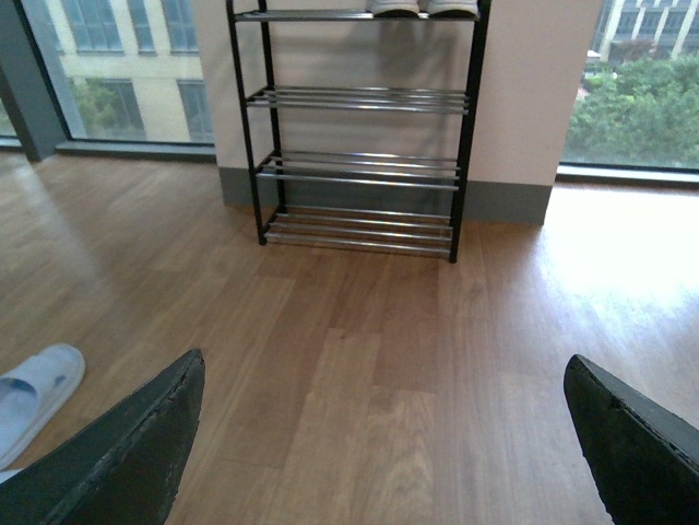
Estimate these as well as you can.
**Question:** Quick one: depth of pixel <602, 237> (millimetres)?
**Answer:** 1153 mm

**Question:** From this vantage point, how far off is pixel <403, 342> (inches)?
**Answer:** 32.3 in

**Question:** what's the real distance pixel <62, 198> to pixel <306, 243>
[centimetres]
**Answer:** 86.4 cm

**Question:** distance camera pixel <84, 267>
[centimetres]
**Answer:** 104.8 cm

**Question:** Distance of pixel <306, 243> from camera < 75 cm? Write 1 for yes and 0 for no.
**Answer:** 0

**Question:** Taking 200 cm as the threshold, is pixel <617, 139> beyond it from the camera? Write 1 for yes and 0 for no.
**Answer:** 0

